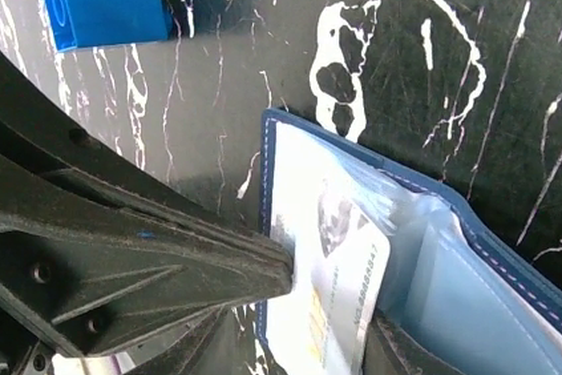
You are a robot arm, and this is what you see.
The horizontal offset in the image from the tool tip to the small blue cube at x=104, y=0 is 0.075m left.
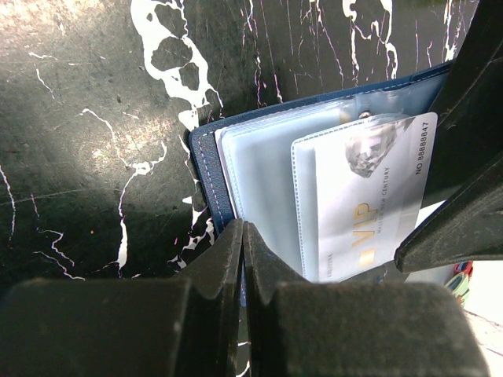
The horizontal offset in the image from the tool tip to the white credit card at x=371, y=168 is 0.054m right.
